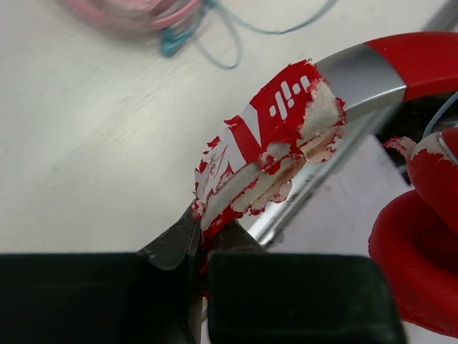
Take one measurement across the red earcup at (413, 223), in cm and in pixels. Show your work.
Actual size ≈ 9.1 cm
Opposite edges: (413, 147), (413, 323)
Apparent size = 323 - 147 = 176 px
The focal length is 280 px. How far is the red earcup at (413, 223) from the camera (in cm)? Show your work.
Distance from the camera = focal length * actual size / apparent size = 280 * 9.1 / 176 = 14.5 cm
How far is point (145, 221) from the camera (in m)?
0.312
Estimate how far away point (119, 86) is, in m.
0.305
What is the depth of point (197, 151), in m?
0.331
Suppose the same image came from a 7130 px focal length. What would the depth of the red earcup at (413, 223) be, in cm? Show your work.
Distance from the camera = focal length * actual size / apparent size = 7130 * 9.1 / 176 = 368.7 cm
